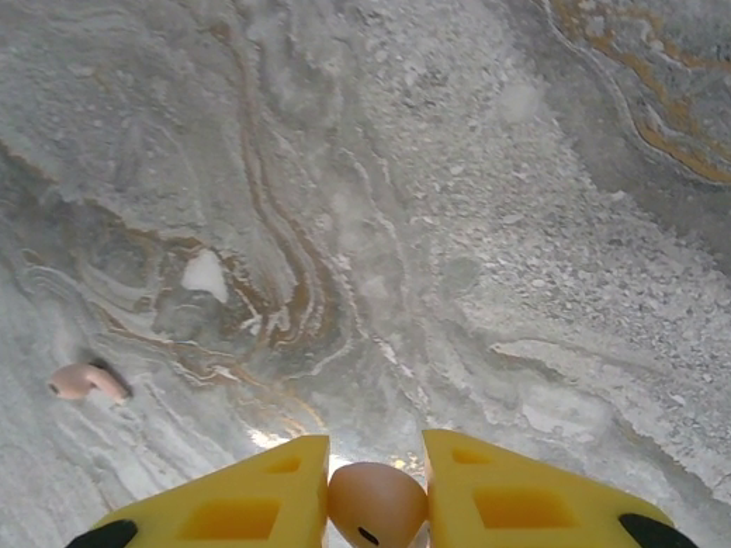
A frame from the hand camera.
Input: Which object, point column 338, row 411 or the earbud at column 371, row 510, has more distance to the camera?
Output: Point column 338, row 411
